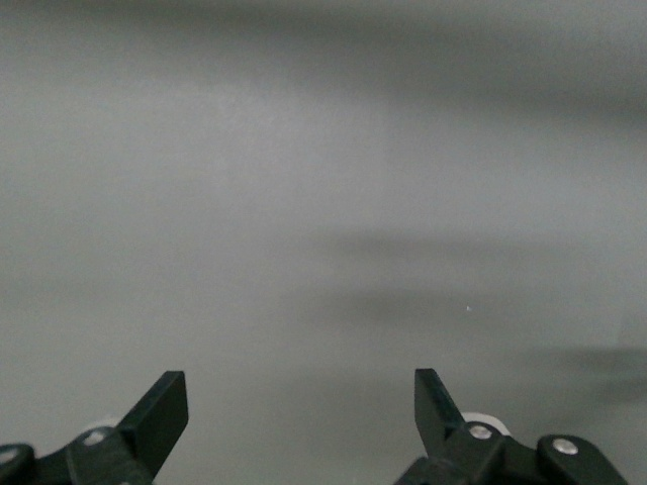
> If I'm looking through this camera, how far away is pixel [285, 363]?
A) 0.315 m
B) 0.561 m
B
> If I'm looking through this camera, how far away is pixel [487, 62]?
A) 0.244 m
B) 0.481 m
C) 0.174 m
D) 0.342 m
B
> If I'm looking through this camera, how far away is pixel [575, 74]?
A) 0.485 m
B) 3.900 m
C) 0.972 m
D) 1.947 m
A
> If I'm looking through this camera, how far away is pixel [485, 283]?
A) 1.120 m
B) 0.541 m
B
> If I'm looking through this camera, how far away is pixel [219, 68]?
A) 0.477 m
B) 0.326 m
A
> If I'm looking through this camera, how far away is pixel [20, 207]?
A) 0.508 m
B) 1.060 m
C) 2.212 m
A
